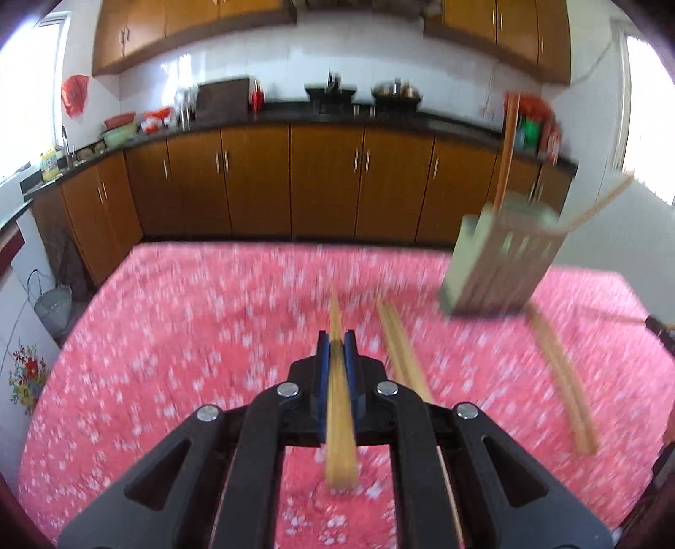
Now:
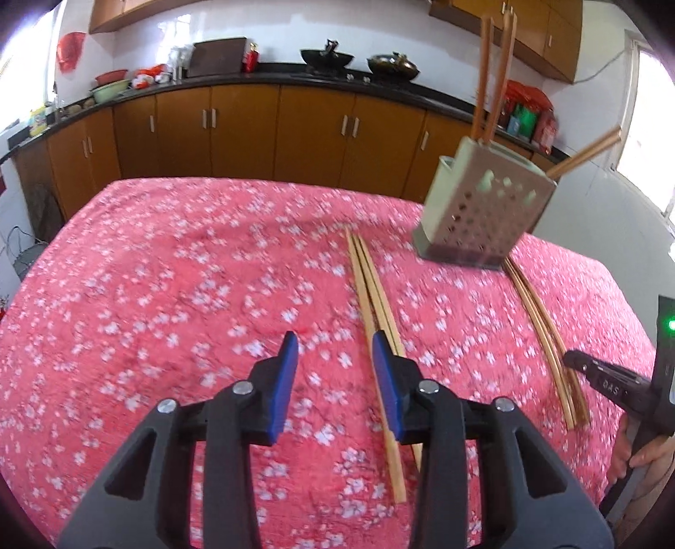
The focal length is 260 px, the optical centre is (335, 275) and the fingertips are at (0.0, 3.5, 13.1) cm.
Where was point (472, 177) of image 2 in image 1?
[493, 244]
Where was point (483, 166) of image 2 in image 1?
[500, 232]
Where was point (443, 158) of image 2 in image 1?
[464, 225]
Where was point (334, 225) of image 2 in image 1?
[366, 292]
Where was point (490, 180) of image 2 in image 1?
[508, 243]
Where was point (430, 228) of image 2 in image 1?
[455, 291]
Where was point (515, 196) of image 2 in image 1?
[533, 251]
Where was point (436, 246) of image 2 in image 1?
[461, 308]
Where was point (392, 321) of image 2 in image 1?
[426, 388]
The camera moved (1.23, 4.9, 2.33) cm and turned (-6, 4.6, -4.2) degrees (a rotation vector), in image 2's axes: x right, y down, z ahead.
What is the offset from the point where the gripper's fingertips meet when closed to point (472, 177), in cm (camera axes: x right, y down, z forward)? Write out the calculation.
In image 1: (493, 244)
Lens distortion: too large to triangulate
Depth ~ 20.7 cm
Right of the camera ~ 12.9 cm
Down from the camera ~ -9.3 cm
Offset = (right, down, depth) - fingertips = (12.9, -9.3, 20.7) - (0.0, 3.5, 13.1) = (12.9, -12.8, 7.6) cm
Between the fingers? no
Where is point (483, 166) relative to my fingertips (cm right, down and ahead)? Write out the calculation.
In image 1: (500, 232)
Lens distortion: too large to triangulate
Depth ~ 19.7 cm
Right of the camera ~ 13.7 cm
Down from the camera ~ -10.2 cm
Offset = (right, down, depth) - fingertips = (13.7, -10.2, 19.7) - (0.0, 3.5, 13.1) = (13.7, -13.7, 6.6) cm
Between the fingers? no
